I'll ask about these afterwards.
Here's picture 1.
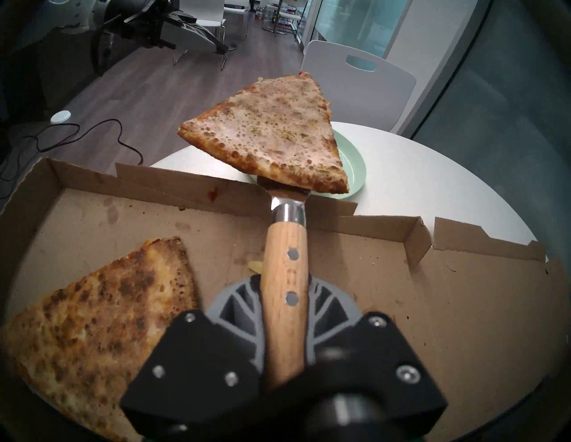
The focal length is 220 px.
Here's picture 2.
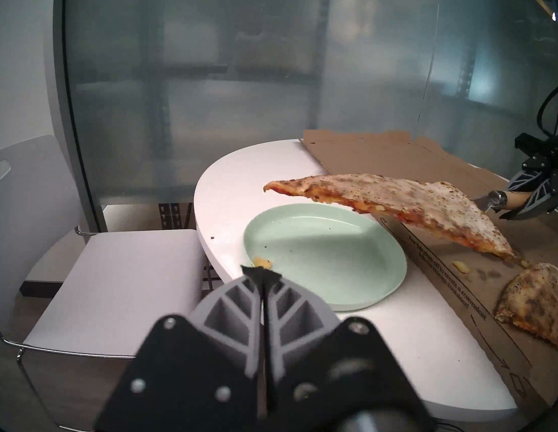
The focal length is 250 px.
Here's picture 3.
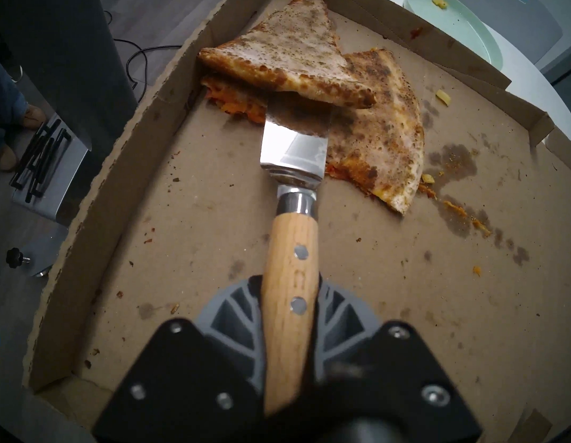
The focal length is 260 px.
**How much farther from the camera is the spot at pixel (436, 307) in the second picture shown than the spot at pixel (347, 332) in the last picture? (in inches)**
6.0 inches.

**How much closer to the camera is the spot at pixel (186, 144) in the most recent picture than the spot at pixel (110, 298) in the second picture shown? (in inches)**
14.2 inches.

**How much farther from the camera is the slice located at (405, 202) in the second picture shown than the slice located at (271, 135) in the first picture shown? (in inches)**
1.5 inches.

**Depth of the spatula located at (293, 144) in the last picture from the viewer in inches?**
6.2 inches.

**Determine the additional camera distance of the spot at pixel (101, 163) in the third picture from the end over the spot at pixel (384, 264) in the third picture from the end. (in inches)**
36.6 inches.

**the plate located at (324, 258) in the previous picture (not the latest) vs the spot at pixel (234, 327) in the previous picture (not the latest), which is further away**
The plate located at (324, 258) in the previous picture (not the latest).

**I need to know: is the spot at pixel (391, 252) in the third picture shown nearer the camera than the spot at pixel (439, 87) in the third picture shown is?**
Yes.

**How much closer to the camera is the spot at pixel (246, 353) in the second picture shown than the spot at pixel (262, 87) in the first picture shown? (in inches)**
4.9 inches.

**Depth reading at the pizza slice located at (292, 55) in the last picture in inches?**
7.4 inches.

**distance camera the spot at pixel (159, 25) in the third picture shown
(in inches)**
42.8 inches.

